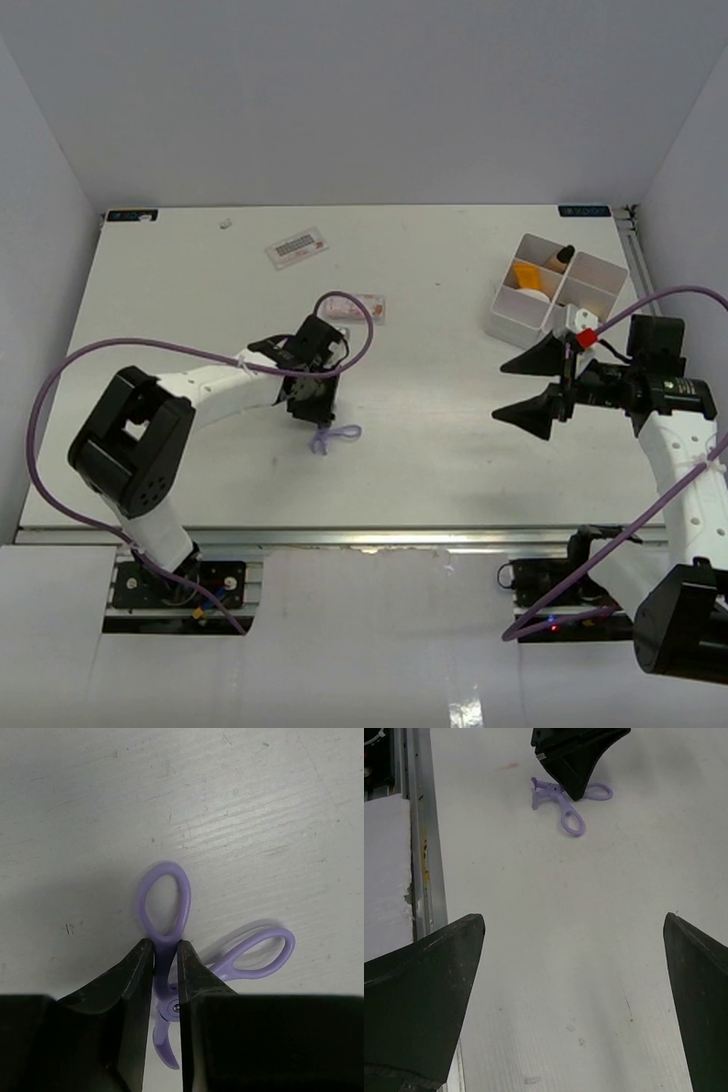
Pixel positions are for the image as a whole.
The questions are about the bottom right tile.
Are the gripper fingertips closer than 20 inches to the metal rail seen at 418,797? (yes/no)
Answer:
yes
